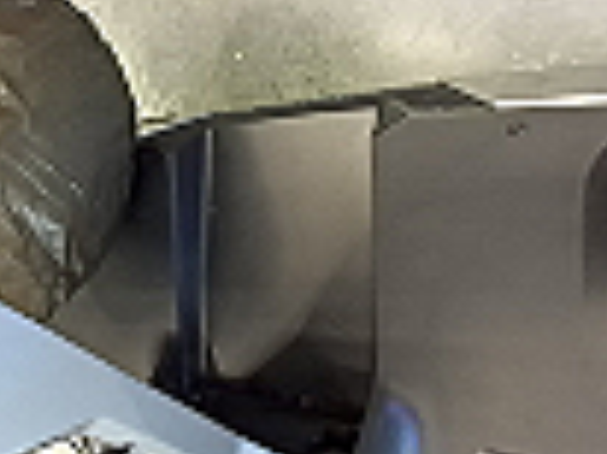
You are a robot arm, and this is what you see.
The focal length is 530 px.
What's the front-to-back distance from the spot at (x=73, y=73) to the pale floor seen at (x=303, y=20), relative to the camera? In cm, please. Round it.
28 centimetres
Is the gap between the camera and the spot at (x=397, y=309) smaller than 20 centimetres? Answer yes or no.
No
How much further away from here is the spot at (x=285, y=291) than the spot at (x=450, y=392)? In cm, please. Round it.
11 centimetres
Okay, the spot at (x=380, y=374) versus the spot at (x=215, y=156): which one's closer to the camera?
The spot at (x=380, y=374)
